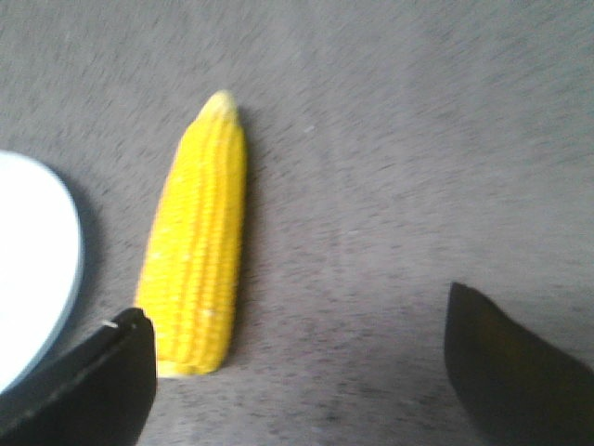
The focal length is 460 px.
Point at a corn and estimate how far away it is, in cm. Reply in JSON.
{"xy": [188, 276], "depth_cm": 23.2}
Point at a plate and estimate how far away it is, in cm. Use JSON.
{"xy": [40, 225], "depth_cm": 30.3}
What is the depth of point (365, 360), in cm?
24.6
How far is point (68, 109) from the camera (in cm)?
35.7
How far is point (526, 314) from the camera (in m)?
0.247
